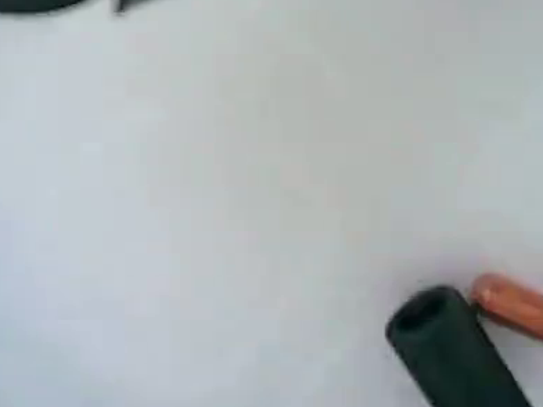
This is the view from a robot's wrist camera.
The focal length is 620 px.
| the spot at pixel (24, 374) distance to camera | 256 millimeters |
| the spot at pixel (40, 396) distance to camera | 253 millimeters |
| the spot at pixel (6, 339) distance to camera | 261 millimeters |
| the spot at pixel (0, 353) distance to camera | 258 millimeters |
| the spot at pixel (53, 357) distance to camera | 259 millimeters |
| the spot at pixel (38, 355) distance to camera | 259 millimeters |
